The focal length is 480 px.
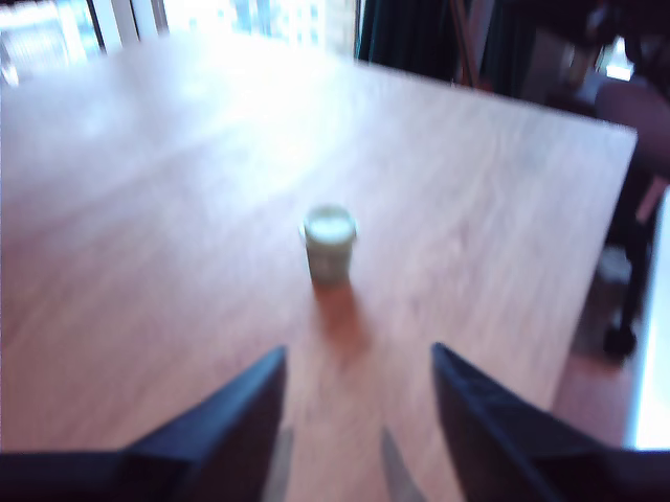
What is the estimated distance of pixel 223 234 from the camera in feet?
1.168

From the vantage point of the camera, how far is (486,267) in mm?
329

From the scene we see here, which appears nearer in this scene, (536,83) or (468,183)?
(468,183)

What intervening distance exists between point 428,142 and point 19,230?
1.213 ft

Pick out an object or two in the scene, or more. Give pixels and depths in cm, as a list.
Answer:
- tabletop (158, 209): 38.2 cm
- capsule (330, 244): 28.4 cm

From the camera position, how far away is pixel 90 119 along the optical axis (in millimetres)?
525

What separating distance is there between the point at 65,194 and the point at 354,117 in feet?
0.995

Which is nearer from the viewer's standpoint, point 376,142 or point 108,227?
point 108,227

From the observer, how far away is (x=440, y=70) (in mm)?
1340

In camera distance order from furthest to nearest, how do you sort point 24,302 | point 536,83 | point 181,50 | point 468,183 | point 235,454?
1. point 536,83
2. point 181,50
3. point 468,183
4. point 24,302
5. point 235,454

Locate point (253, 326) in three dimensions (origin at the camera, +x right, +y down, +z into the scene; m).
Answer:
(-0.047, 0.045, 0.283)

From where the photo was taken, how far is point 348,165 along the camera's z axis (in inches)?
17.52

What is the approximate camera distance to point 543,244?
0.350 m

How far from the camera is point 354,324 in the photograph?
28.5cm

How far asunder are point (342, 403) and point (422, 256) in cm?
13.4

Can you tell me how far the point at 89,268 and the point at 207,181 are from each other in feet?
0.435

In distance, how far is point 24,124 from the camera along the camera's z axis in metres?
0.512

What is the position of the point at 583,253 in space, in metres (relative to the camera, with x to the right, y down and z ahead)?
(0.179, 0.002, 0.342)
